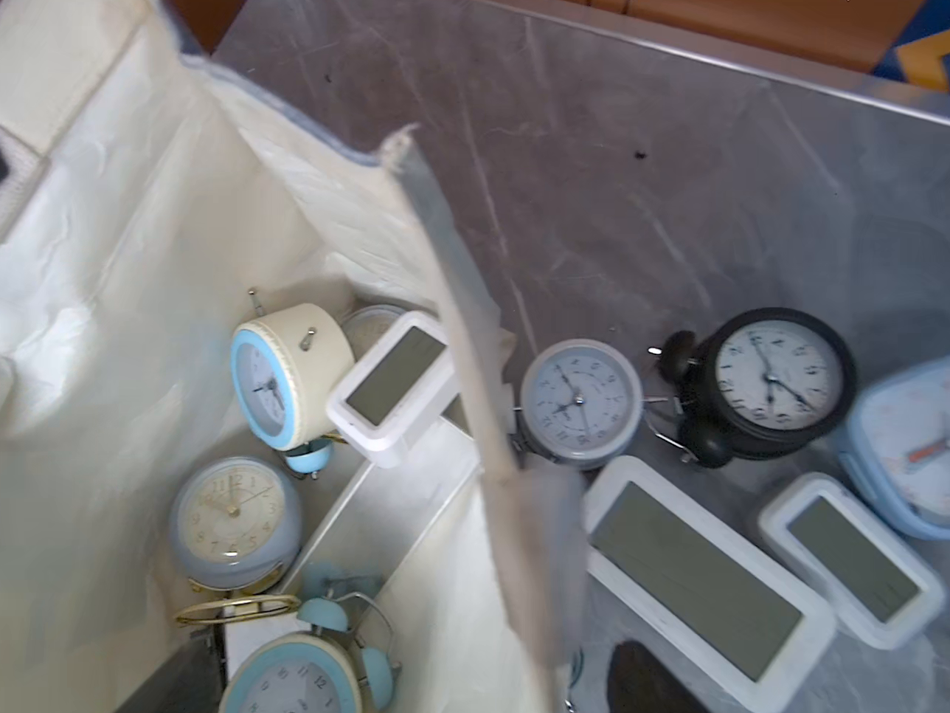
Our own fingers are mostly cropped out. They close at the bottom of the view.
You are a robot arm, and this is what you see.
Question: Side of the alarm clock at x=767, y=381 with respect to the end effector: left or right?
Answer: right

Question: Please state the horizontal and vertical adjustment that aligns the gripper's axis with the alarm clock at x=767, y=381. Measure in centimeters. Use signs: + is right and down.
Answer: 22.4, 4.9

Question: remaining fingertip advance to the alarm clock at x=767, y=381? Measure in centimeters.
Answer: 22.3

